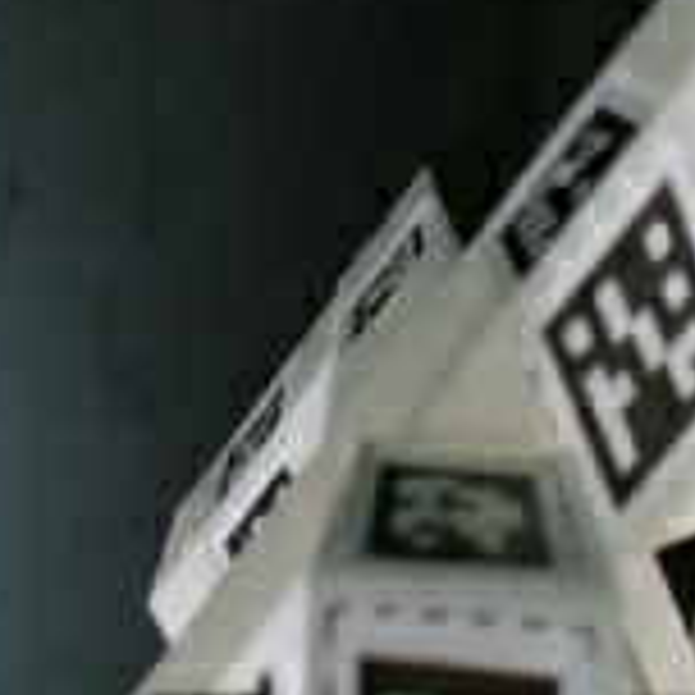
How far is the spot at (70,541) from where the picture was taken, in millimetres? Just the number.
216
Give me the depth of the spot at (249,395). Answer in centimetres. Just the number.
20.8
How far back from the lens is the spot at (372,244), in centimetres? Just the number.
19.8
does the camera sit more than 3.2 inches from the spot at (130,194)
yes
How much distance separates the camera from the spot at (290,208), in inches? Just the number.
7.9
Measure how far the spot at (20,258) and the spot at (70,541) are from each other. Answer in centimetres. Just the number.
4.8
